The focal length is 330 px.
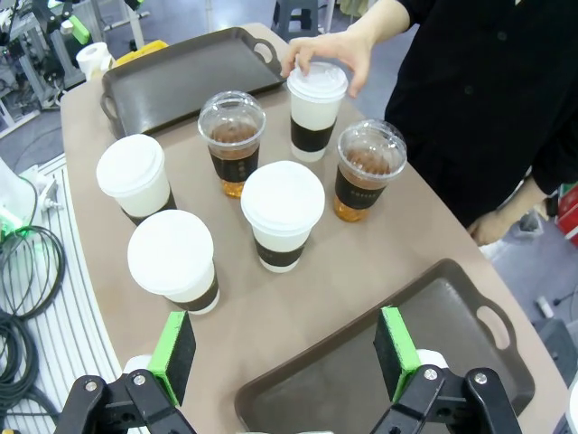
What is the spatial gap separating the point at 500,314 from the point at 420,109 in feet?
1.34

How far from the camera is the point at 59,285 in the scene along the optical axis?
1.860 ft

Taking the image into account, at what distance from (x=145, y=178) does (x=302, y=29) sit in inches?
96.14

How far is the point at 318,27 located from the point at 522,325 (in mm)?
2584

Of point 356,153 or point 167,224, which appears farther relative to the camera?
point 356,153

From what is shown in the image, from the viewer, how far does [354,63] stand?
1.457 ft

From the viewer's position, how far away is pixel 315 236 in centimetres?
50.8

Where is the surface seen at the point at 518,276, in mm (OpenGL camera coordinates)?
(1323, -296, -1554)

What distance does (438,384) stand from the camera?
8.3cm

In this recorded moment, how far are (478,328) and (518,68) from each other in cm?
41.5

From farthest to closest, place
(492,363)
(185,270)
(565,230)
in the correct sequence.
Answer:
1. (565,230)
2. (492,363)
3. (185,270)

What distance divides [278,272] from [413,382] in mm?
395

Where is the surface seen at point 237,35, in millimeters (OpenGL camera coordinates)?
(-137, 499, -759)

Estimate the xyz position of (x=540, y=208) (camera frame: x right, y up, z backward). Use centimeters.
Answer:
(167.0, 11.0, -173.0)

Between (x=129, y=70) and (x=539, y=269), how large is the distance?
2220 millimetres

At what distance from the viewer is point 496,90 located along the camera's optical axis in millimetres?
429

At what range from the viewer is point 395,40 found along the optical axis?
2426 millimetres

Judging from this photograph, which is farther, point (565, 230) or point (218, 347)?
point (565, 230)

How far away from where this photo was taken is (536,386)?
15.52 inches

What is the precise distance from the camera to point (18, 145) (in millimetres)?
1655

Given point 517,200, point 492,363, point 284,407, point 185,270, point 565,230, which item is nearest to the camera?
point 185,270

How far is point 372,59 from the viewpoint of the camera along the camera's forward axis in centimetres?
222.7
